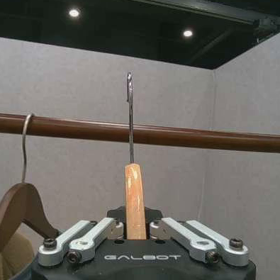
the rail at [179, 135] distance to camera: 36 centimeters
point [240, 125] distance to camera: 197 centimeters
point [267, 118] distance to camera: 173 centimeters
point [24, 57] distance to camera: 204 centimeters
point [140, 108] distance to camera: 221 centimeters
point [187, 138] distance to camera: 36 centimeters
